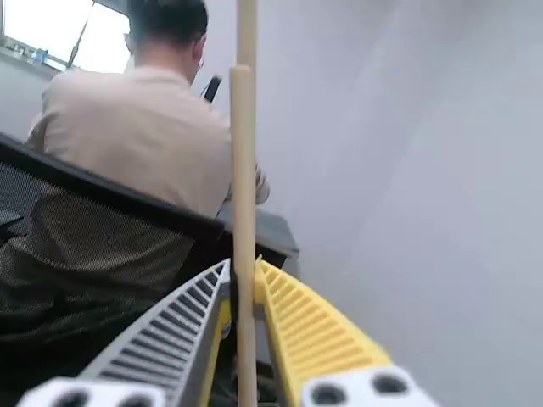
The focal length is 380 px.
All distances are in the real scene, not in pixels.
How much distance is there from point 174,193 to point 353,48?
64.02 inches

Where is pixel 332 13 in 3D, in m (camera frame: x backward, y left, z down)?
(-1.977, -0.356, -0.942)

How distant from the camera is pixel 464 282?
1066 mm

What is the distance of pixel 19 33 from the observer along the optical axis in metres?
2.25

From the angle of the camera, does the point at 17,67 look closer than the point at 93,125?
No

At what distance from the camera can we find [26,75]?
7.593 ft

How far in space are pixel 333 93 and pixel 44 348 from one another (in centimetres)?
178.0

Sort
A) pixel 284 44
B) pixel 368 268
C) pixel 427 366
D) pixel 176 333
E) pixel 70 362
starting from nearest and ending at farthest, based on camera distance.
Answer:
pixel 176 333
pixel 70 362
pixel 427 366
pixel 368 268
pixel 284 44

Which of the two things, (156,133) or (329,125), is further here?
(329,125)

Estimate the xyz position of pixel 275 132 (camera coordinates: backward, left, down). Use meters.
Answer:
(-2.032, -0.068, -0.346)

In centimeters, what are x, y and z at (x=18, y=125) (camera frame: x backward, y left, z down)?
(-235.1, 148.4, -44.5)

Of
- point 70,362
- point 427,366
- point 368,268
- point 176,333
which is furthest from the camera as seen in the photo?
point 368,268

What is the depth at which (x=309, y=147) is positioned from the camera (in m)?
2.05

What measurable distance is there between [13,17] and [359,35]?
1.98 meters

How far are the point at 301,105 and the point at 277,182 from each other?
0.42 meters

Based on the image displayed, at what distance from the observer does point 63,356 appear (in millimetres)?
609

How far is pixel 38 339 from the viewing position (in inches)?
23.68

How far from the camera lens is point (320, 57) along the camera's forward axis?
6.563ft

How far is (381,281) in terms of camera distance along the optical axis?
1.33 metres

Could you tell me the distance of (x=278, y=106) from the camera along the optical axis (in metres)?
2.02

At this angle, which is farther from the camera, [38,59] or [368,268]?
[38,59]

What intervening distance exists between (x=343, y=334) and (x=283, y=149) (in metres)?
1.98

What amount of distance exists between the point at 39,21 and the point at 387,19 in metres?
1.97
